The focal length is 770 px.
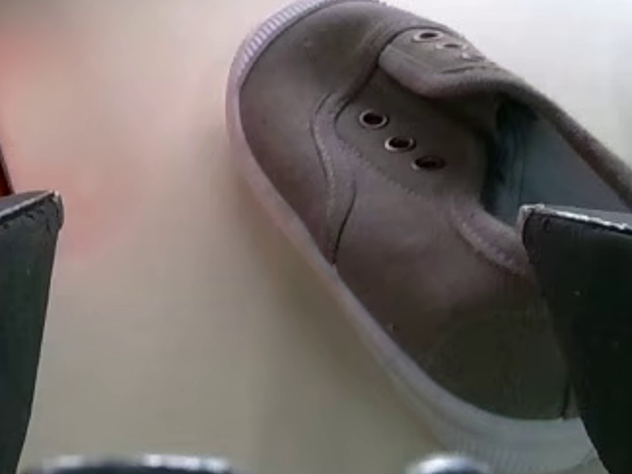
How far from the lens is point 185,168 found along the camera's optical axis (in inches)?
9.78

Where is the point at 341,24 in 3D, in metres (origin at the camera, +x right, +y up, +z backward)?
(0.008, 0.068, -0.242)

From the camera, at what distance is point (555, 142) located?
20.0 cm

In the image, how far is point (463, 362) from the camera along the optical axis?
0.555 ft

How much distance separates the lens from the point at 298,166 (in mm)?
213

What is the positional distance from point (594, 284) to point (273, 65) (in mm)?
170

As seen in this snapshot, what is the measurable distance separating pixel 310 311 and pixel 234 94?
0.078 meters

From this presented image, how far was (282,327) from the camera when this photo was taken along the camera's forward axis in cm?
20.3

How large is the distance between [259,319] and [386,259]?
0.135 feet

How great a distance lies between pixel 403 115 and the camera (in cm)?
21.4

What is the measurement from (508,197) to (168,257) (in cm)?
9.6

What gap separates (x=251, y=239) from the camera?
22.8 centimetres

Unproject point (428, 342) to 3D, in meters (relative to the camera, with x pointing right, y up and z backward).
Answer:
(0.024, -0.023, -0.173)

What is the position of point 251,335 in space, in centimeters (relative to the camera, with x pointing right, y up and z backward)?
(-1.7, -2.5, -20.2)

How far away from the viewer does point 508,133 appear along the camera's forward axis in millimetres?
203

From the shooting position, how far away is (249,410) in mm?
185

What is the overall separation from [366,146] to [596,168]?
0.057 m

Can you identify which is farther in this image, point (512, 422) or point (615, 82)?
point (615, 82)
